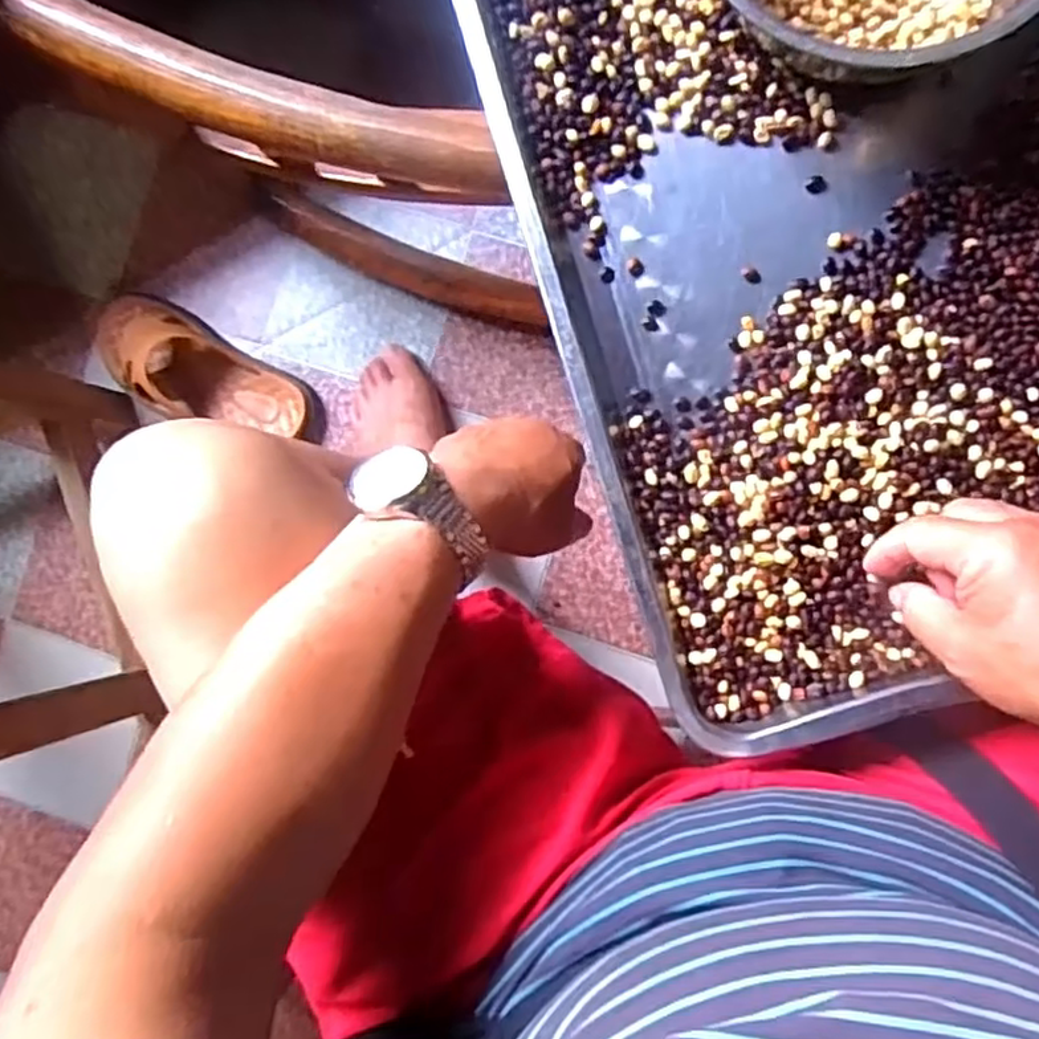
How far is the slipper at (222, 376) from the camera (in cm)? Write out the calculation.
Edge pixels: (99, 313), (318, 439)
Real size parallel to the image plane ≈ 26.8 cm
Size in pixels = √((318 − 99)² + (439 − 313)²) = 253 px
Focal length ≈ 800 px
Distance from the camera = focal length × real size ÷ size in pixels = 800 × 26.8 ÷ 253 = 84.7 cm
